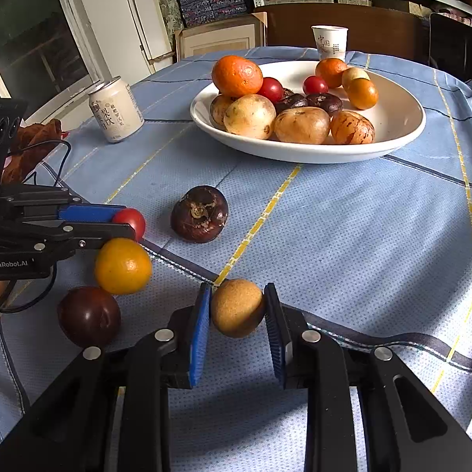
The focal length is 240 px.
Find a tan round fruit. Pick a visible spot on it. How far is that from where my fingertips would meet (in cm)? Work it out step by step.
Where the fingertips would meet: pixel (240, 295), depth: about 12.9 cm
Tan round fruit: pixel (237, 306), depth: about 10.6 cm
Ahead = object depth - fingertip depth = 10.6 - 12.9 = -2.3 cm
Right of the fingertips: about -0.2 cm
Down from the fingertips: about -0.2 cm
Distance = sqrt(ahead^2 + right^2 + down^2) = sqrt((-2.3)^2 + (-0.2)^2 + (-0.2)^2) = 2.3 cm
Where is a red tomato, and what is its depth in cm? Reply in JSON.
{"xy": [131, 220], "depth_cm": 16.8}
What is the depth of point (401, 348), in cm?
9.2
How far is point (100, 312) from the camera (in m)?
0.116
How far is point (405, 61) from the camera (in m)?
0.343
